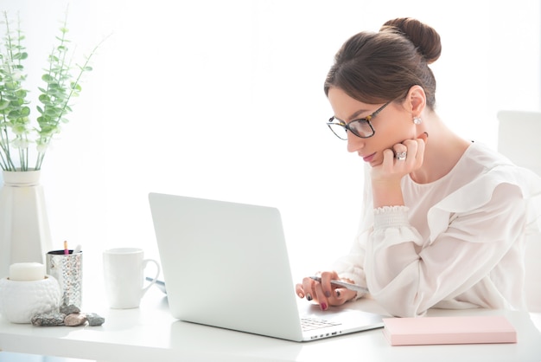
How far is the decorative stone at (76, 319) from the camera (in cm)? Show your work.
Edges: (63, 320), (86, 318)
True size: about 4.0 cm
Size in the image = sqrt((86 - 63)^2 + (320 - 318)^2) = 23 px
Focal length: about 1260 px
Distance = focal length * true size / size in the image = 1260 * 4.0 / 23 = 219.1 cm
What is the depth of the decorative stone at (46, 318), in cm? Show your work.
Edges: (31, 319), (64, 318)
True size: about 5.8 cm
Size in the image = sqrt((64 - 31)^2 + (319 - 318)^2) = 33 px
Distance = focal length * true size / size in the image = 1260 * 5.8 / 33 = 221.5 cm
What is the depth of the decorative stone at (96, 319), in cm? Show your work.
Edges: (86, 319), (104, 319)
True size: about 3.2 cm
Size in the image = 104 - 86 = 18 px
Distance = focal length * true size / size in the image = 1260 * 3.2 / 18 = 224.0 cm
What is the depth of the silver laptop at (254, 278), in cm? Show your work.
Edges: (164, 279), (383, 316)
True size: about 37.8 cm
Size in the image = sqrt((383 - 164)^2 + (316 - 279)^2) = 222 px
Distance = focal length * true size / size in the image = 1260 * 37.8 / 222 = 214.5 cm
